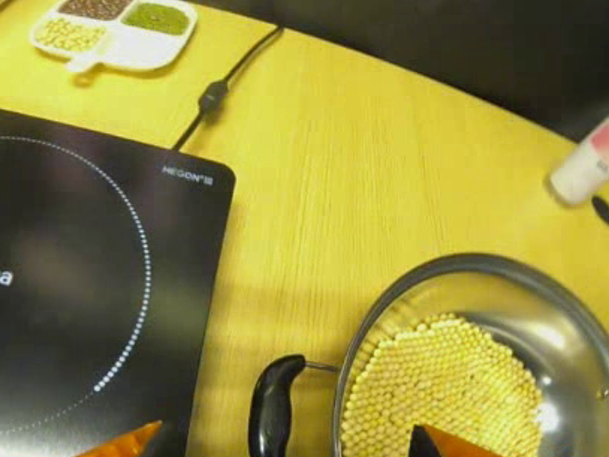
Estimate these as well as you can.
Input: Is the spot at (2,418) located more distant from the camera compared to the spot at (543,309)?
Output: no
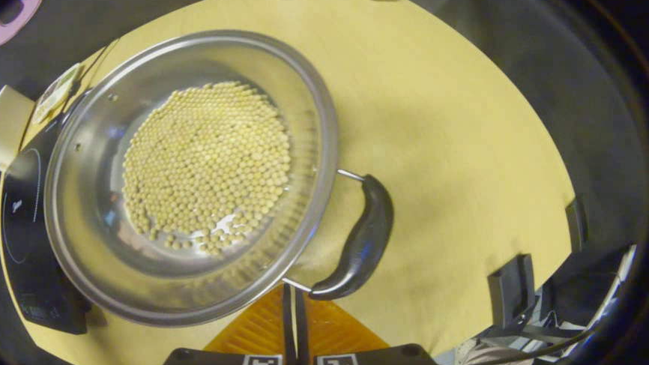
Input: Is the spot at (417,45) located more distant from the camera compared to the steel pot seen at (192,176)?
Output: yes
